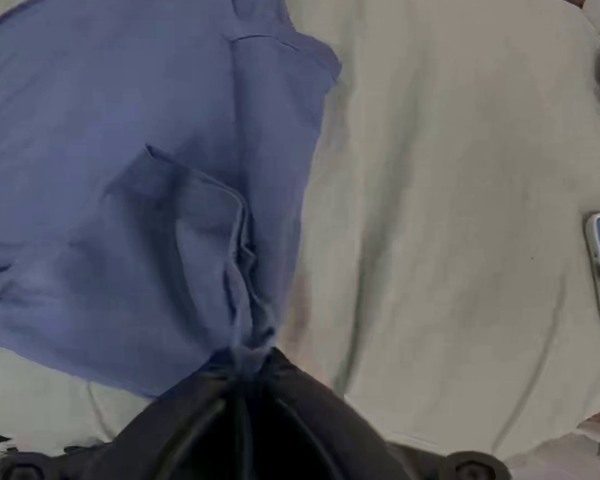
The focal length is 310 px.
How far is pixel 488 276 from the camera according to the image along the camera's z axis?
15.3 centimetres

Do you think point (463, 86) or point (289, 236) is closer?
point (289, 236)

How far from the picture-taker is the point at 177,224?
157mm

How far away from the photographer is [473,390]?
0.454ft

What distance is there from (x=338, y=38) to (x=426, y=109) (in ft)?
0.27

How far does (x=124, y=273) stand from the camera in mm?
150

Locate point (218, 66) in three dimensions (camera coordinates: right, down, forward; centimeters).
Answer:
(-5.2, -11.9, 18.7)

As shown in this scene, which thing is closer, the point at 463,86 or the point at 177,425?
the point at 177,425

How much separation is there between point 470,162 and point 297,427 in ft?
0.56

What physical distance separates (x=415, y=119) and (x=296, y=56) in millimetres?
89

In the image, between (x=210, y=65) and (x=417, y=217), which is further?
(x=210, y=65)

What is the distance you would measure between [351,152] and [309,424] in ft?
0.46

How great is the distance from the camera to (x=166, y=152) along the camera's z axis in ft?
0.56

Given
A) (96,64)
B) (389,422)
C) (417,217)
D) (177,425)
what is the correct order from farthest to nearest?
(96,64), (417,217), (389,422), (177,425)

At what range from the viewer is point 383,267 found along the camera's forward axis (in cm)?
15.2

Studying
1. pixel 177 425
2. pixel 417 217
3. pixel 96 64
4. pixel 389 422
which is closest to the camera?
pixel 177 425

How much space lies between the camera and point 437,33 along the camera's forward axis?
0.662ft

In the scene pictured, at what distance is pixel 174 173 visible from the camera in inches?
6.62

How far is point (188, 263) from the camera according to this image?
150 millimetres

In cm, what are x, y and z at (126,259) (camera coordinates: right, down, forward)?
(-9.4, 1.2, 15.2)

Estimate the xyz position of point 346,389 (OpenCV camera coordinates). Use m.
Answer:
(0.024, 0.071, 0.139)

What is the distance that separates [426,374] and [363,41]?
0.704 feet

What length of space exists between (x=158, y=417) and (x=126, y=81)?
21.7cm
